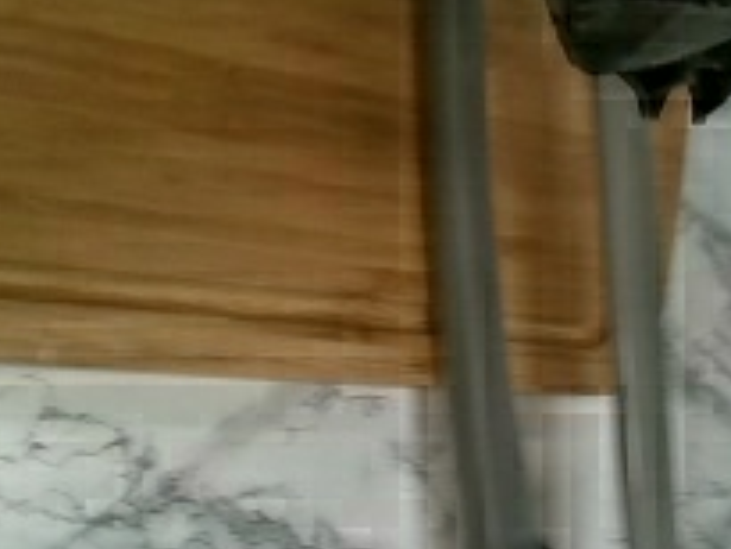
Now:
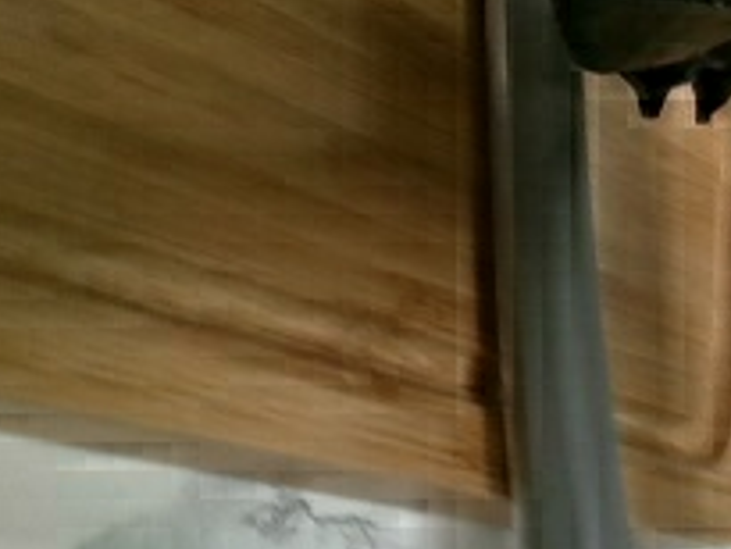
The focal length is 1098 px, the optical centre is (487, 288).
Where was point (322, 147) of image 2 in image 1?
[321, 199]
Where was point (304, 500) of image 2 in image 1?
[337, 389]
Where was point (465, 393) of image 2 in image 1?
[419, 329]
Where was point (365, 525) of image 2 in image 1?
[375, 399]
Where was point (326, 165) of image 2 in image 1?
[323, 210]
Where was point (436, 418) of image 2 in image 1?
[401, 346]
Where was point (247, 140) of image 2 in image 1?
[275, 207]
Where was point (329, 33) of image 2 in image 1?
[321, 125]
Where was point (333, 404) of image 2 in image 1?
[335, 348]
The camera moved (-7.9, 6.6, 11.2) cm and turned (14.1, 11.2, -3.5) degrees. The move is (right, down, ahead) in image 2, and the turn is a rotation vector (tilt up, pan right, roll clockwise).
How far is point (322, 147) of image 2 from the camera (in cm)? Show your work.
In image 1: (321, 199)
Lens distortion: small
With the camera's turn undone = (321, 199) rotated by (-14.1, -11.2, 3.5) degrees = (86, 457)
Shift in y = 457 − 147 = 310 px
Pixels from centre = 457 − 288 = 169 px
Depth = (focal length × move down − pixels from centre × move ahead) / shift = (1098 × 6.6 − 169 × 11.2) / 310 = (7246.8 − 1892.8) / 310 = 5354 / 310 = 17.3 cm
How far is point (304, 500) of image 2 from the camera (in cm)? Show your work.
In image 1: (337, 389)
Lens distortion: small
With the camera's turn undone = (337, 389) rotated by (-14.1, -11.2, 3.5) degrees = (78, 669)
Shift in x = 78 − 304 = -226 px
Pixels from centre = 78 − 487 = -409 px
Depth = (focal length × move right − pixels from centre × move ahead) / shift = (1098 × (-7.9) − (-409) × 11.2) / (-226) = (-8674.2 − (-4580.8)) / (-226) = -4093.4 / (-226) = 18.1 cm
